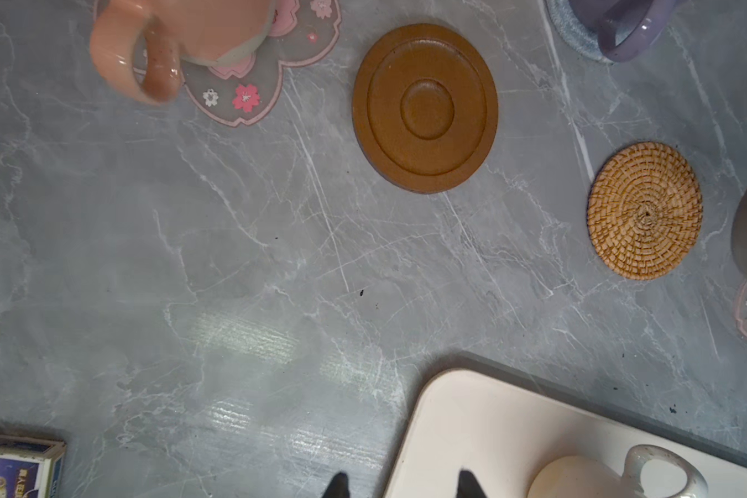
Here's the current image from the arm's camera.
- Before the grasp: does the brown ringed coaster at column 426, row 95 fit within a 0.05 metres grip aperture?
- No
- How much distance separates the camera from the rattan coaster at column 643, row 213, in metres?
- 0.315 metres
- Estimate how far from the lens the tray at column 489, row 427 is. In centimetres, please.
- 31.1 centimetres
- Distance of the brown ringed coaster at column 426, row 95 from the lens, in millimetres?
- 274 millimetres
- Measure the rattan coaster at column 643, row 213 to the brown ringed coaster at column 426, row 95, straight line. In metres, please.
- 0.205 metres
